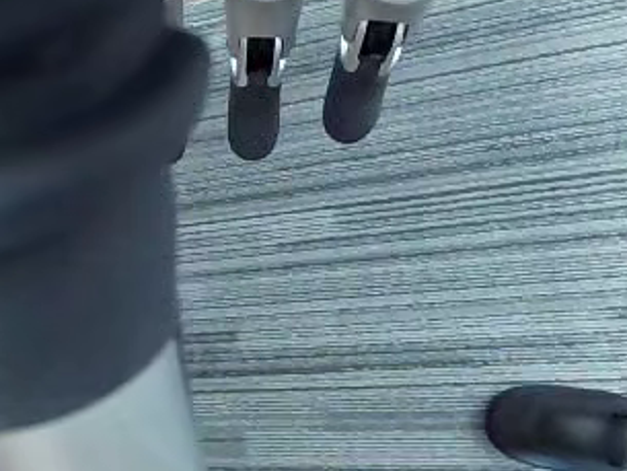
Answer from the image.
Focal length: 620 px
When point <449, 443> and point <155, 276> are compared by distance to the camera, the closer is point <155, 276>.
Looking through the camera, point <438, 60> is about 0.65m away.
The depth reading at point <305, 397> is 0.59m.
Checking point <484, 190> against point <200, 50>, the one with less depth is point <200, 50>.
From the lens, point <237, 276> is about 0.63m away.
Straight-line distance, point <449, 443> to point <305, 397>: 0.13m.
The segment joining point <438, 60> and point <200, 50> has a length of 0.61m.
